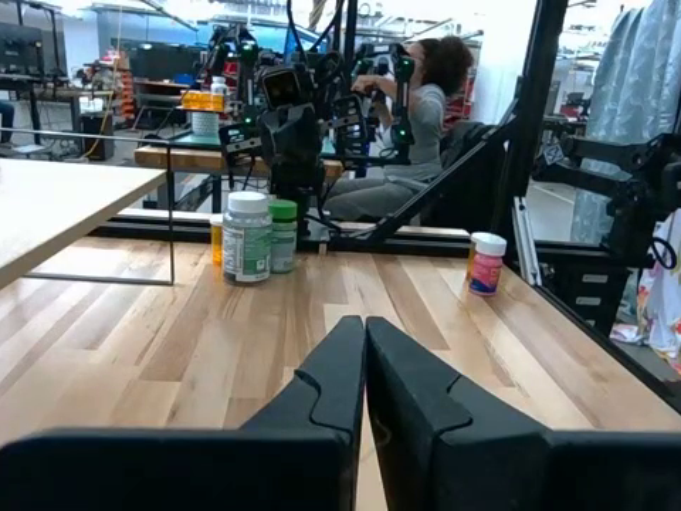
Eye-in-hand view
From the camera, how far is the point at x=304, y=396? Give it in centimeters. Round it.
about 7 centimeters
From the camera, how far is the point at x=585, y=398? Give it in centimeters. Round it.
about 45 centimeters
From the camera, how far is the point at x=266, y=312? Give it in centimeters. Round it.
about 55 centimeters
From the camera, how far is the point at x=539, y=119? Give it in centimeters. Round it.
about 74 centimeters
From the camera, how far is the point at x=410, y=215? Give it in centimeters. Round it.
about 80 centimeters
